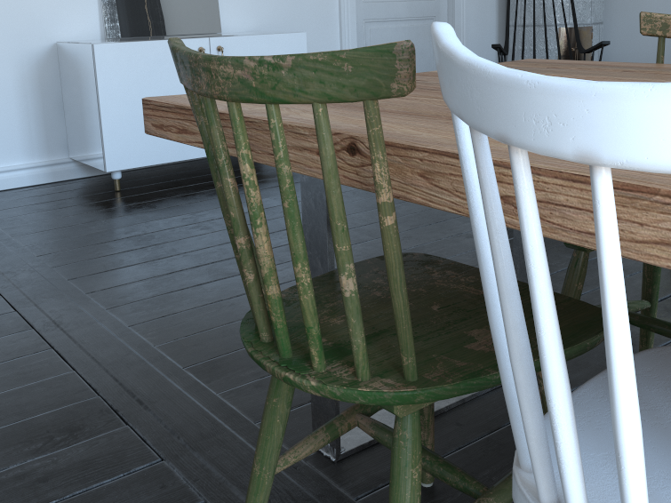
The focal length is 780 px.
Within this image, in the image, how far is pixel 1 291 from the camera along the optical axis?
8.39 feet

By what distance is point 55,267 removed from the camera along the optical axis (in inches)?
109

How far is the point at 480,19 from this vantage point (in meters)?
5.80

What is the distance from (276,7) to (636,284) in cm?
313

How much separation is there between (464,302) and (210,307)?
136 centimetres

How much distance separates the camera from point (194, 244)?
2981mm

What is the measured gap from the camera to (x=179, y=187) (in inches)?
155

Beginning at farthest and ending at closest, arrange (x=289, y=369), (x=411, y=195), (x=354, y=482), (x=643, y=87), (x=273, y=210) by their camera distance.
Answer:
(x=273, y=210) → (x=354, y=482) → (x=289, y=369) → (x=411, y=195) → (x=643, y=87)

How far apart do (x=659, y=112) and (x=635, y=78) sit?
1.08m

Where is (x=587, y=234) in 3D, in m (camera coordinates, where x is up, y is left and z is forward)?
(0.01, -0.21, 0.64)

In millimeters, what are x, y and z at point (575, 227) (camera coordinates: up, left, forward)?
(20, -200, 652)

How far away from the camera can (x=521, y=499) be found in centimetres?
71

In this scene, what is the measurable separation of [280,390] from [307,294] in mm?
293

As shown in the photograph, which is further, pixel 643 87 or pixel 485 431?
pixel 485 431

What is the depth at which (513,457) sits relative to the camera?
1.55 metres

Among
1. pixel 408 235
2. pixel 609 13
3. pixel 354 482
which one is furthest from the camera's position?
pixel 609 13

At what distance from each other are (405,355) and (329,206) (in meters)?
0.19

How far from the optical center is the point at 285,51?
4.21 meters

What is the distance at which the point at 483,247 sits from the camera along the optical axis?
674mm

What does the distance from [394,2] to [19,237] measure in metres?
3.22

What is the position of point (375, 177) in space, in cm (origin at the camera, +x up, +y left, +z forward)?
(7, -4, 77)

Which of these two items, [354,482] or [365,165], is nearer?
[365,165]
